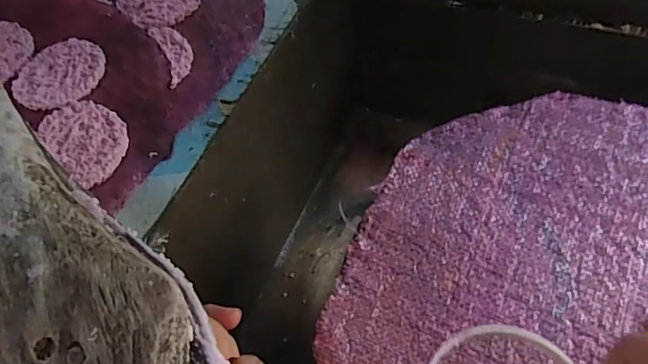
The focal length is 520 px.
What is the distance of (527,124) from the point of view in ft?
1.320

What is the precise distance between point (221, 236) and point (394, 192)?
15.8 centimetres

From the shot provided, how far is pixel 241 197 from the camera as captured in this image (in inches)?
17.95

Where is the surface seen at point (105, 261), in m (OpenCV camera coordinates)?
(-0.067, 0.024, 0.153)

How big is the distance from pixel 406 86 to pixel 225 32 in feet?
0.936

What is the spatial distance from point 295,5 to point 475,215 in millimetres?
244

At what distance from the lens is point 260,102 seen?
0.440m

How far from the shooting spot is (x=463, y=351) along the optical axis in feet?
1.047

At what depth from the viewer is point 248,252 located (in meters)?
0.514

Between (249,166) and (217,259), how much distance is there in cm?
8.7

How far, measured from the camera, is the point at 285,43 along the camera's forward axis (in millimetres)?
451

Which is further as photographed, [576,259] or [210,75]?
[210,75]

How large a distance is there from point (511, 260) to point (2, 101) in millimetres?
303

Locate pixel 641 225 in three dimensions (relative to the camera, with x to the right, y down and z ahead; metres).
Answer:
(0.209, 0.029, 0.356)

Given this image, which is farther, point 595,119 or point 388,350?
point 595,119

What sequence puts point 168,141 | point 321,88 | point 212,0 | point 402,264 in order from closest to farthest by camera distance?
1. point 402,264
2. point 168,141
3. point 212,0
4. point 321,88

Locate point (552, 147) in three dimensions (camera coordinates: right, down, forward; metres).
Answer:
(0.166, -0.025, 0.394)

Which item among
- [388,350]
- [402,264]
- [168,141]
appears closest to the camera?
[388,350]

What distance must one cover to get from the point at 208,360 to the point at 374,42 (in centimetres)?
55.2

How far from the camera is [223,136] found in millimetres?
400

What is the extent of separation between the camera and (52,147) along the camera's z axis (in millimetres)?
387

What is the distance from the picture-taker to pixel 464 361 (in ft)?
1.037

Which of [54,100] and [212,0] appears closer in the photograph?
[54,100]
